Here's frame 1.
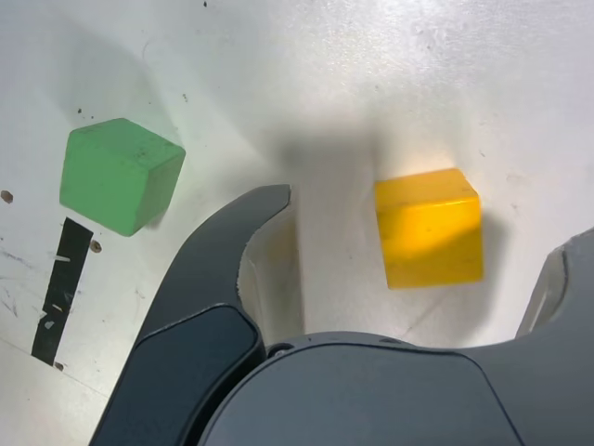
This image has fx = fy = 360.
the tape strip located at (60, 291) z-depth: 10 inches.
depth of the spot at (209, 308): 3 inches.
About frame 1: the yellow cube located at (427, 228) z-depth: 6 inches.
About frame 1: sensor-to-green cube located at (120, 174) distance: 6 inches.
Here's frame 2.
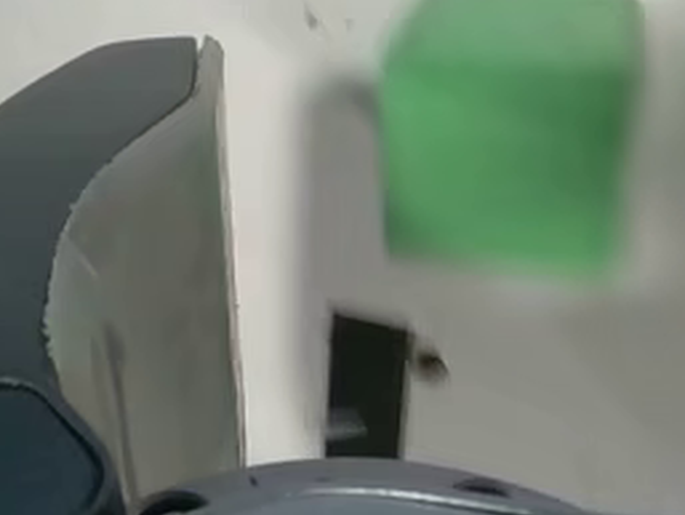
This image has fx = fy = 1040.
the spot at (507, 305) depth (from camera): 9 inches.
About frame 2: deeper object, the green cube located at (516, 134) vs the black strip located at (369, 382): The black strip.
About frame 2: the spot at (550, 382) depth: 10 inches.
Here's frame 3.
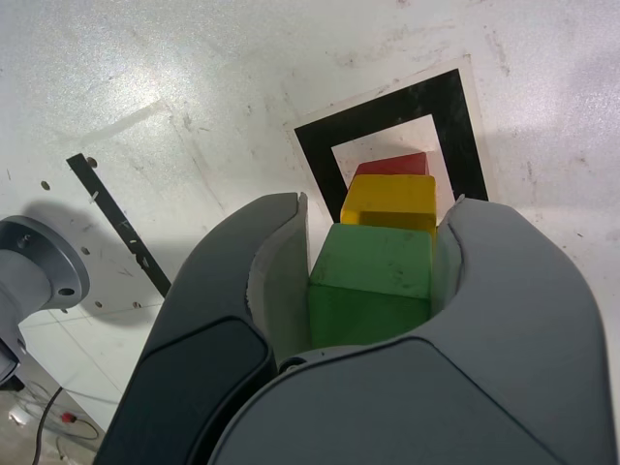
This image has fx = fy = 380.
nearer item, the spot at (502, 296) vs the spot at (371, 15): The spot at (502, 296).
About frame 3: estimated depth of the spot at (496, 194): 9 inches.
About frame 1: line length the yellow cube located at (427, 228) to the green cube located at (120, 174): 5 inches.
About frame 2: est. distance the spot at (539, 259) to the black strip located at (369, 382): 3 inches.
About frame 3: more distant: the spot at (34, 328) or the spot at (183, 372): The spot at (34, 328).
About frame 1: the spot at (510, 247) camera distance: 7 inches.
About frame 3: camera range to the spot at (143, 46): 9 inches.
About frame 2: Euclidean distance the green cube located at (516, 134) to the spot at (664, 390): 4 inches.
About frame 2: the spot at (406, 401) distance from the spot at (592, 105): 4 inches.
